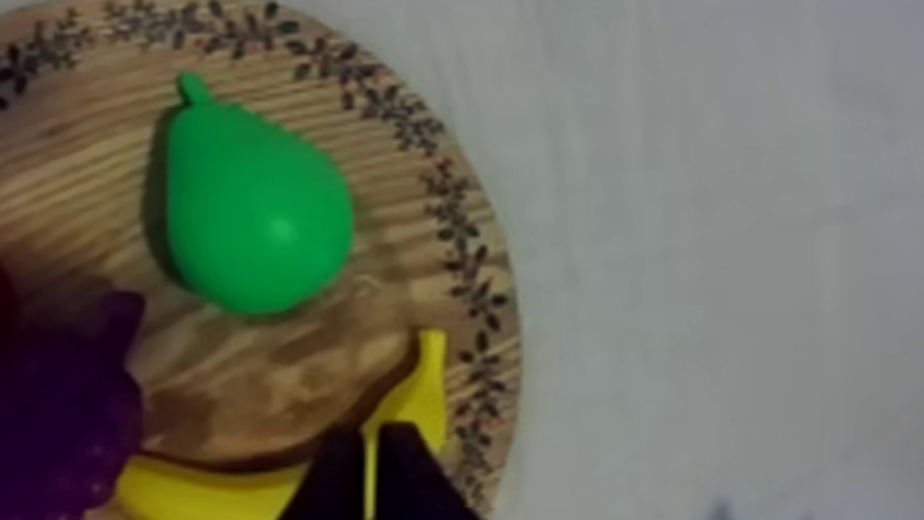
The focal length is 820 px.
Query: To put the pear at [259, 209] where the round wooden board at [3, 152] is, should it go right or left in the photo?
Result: Left
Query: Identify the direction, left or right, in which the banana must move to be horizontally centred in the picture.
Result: Right
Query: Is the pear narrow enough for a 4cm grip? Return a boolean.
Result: False
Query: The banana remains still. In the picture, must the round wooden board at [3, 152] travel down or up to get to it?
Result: Down
